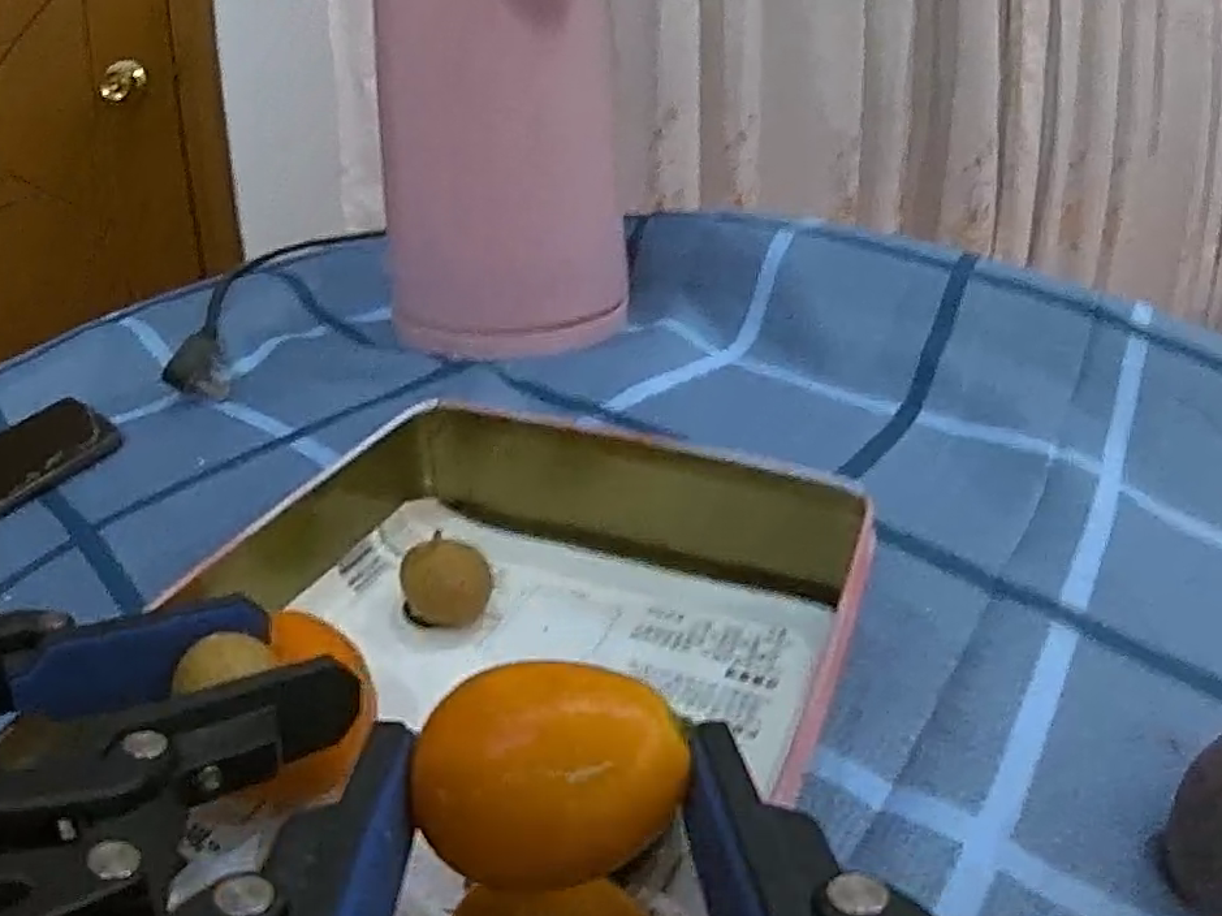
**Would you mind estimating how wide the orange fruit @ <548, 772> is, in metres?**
Approximately 0.038 m

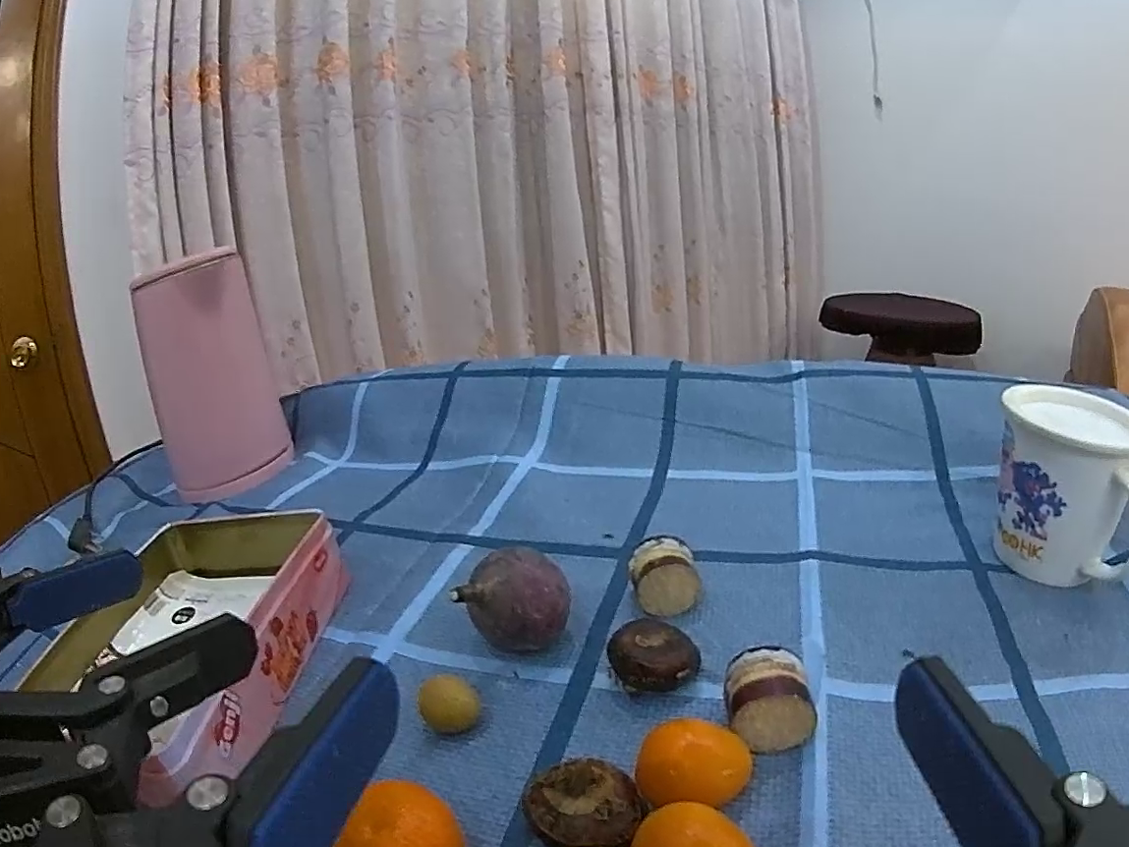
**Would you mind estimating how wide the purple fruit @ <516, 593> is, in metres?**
Approximately 0.050 m

